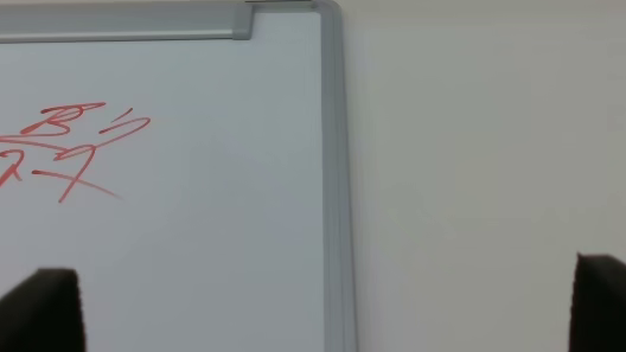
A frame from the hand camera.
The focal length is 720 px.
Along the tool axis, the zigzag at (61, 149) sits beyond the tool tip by 0.362 meters.
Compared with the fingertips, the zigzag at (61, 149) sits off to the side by 0.162 meters left.
